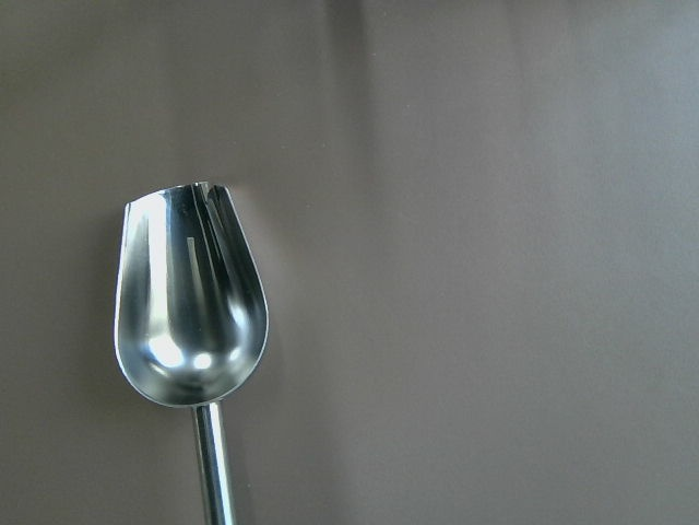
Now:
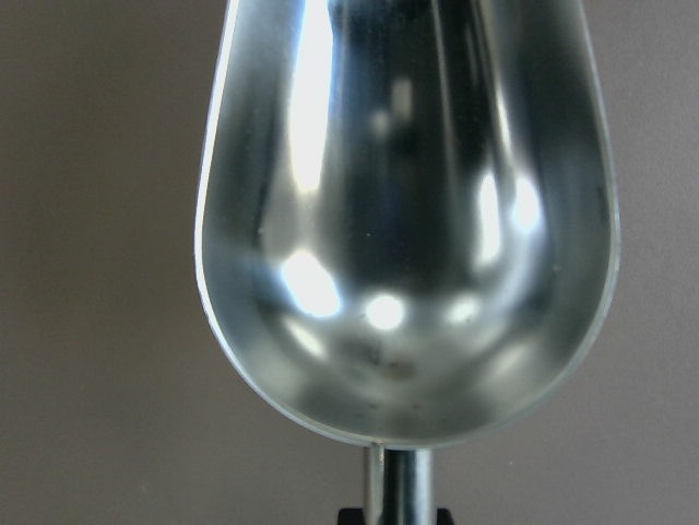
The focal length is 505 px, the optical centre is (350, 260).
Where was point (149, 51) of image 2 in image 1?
out of view
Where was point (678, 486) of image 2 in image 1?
[356, 483]
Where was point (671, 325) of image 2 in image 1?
[312, 373]
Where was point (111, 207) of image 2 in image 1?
out of view
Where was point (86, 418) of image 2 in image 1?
out of view
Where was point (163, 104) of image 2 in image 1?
out of view
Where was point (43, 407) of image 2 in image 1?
out of view
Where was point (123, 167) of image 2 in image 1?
out of view
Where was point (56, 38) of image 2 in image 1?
out of view
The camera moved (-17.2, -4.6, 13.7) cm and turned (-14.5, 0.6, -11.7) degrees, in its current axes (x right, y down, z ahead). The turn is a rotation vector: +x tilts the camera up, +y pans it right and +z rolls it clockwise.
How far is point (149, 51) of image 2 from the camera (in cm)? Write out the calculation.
Match in image 1: out of view, so can't triangulate
Depth by eye: about 20.1 cm
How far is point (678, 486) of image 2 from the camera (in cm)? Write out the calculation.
Match in image 1: (356, 483)
Lens distortion: small
Without the rotation = (356, 483) rotated by (14.5, -0.6, 11.7) degrees = (321, 340)
Disparity in x = 321 - 678 = -357 px
Pixels from centre = 321 - 350 = -29 px
Depth = (focal length * move right - pixels from centre * move ahead) / disparity = (505 * (-17.2) - (-29) * 13.7) / (-357) = (-8686 - (-397.3)) / (-357) = -8288.7 / (-357) = 23.2 cm
